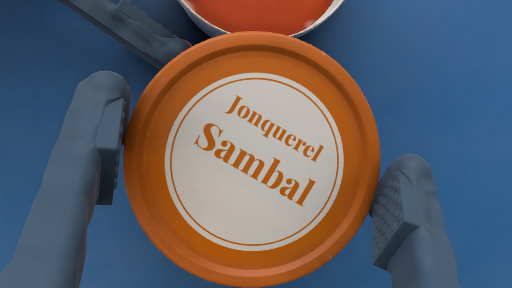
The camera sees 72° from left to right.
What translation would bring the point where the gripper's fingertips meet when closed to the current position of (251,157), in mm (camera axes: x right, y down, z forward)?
(-3, 5, -3)

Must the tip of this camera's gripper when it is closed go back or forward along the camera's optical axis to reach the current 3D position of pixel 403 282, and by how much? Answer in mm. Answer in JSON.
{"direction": "back", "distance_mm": 37}

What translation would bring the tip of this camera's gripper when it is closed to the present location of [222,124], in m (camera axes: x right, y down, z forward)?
(-0.014, -0.008, -0.005)

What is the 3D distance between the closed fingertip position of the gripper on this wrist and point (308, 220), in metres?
0.035

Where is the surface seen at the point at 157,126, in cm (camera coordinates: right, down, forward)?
(-3.6, -0.6, 12.8)

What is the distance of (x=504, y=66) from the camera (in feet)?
0.706

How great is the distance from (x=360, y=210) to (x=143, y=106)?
0.091 metres

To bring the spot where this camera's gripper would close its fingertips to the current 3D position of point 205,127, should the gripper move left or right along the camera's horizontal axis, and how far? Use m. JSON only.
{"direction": "left", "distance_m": 0.020}

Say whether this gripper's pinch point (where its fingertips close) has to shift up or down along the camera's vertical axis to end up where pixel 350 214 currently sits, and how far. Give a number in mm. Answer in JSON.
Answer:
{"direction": "down", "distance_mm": 27}

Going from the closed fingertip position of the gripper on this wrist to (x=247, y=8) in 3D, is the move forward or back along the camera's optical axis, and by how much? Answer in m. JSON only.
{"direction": "forward", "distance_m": 0.030}

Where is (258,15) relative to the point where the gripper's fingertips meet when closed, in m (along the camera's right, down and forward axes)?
(0.000, -0.062, 0.031)

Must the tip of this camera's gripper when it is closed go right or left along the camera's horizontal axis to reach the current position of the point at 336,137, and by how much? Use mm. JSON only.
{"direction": "right", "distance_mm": 30}

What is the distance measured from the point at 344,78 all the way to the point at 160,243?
93 mm

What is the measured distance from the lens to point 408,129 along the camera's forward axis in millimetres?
211

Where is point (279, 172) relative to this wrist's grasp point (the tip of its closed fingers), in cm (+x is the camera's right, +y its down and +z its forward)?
(0.7, 1.0, -0.2)

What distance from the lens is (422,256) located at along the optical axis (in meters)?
0.096

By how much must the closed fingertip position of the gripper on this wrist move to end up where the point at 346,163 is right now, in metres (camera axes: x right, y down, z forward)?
(0.034, 0.007, 0.001)

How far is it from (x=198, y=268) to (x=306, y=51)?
9.1 cm

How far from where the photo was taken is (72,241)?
6.9 cm

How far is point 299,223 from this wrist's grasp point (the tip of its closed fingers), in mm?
34
